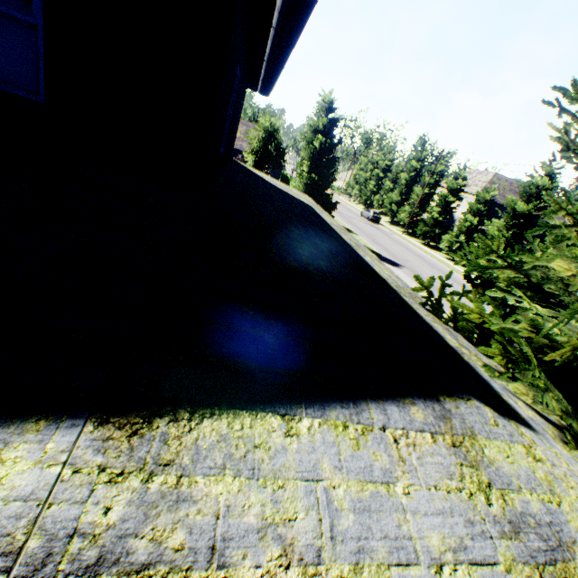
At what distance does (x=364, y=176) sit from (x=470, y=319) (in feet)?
208

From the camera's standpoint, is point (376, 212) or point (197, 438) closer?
point (197, 438)

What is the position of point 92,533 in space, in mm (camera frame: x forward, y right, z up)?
(1246, -847, -1053)

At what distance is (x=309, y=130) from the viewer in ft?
77.3

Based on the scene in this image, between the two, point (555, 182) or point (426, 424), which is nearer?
point (426, 424)

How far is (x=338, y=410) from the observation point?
2156mm

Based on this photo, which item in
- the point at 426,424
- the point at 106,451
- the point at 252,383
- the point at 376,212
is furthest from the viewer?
the point at 376,212

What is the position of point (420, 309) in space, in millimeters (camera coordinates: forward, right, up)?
(5359, 2437, -377)

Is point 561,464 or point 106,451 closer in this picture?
point 106,451

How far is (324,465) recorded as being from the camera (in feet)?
5.92

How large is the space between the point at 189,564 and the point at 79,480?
637 millimetres

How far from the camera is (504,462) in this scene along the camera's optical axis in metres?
2.29

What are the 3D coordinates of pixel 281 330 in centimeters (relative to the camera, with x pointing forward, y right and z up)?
(262, -7, -37)

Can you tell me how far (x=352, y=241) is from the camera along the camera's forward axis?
938 centimetres

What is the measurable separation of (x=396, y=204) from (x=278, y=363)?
52.0m

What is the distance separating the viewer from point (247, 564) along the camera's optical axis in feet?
4.37

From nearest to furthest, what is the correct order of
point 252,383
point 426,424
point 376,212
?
1. point 252,383
2. point 426,424
3. point 376,212

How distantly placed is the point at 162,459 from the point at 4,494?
627 millimetres

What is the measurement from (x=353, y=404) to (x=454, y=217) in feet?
169

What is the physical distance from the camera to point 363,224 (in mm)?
39594

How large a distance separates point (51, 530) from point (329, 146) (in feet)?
84.7

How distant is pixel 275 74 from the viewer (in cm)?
870

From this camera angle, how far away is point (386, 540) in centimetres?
160
